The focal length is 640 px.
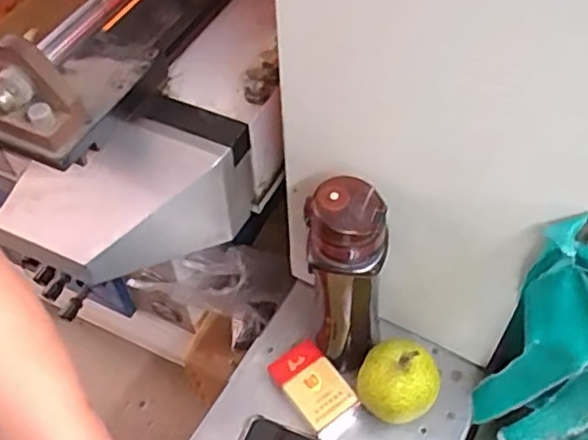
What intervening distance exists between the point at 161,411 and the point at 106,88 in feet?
2.962

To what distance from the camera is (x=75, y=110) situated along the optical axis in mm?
528

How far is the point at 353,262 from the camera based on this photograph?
526 millimetres

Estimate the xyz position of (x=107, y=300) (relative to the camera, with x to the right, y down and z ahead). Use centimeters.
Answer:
(-35.1, 15.1, 119.8)

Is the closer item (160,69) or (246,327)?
(160,69)

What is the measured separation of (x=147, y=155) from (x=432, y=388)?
352mm

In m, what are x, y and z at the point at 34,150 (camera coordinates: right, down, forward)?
(-0.219, -0.058, 0.539)

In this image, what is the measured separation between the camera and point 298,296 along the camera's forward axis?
74.3 cm

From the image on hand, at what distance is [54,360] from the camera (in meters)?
0.390

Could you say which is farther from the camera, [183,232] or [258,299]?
[258,299]

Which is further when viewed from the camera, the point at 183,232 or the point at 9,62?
the point at 183,232

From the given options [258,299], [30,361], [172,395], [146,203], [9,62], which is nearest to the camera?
[30,361]

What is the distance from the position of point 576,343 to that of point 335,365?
24.6 cm

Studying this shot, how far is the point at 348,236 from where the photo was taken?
0.503 metres

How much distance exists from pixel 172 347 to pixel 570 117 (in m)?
1.043

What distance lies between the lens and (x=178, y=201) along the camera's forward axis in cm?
59.2

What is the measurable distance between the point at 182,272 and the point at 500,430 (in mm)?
559

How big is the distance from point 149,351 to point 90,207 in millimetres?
828

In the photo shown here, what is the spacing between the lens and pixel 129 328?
4.455ft

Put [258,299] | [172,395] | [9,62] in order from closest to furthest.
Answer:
[9,62] → [258,299] → [172,395]

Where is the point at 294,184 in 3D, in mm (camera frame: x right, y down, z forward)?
(0, -35, 619)

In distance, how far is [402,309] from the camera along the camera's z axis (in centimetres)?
69.7

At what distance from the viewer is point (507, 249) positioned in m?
0.565
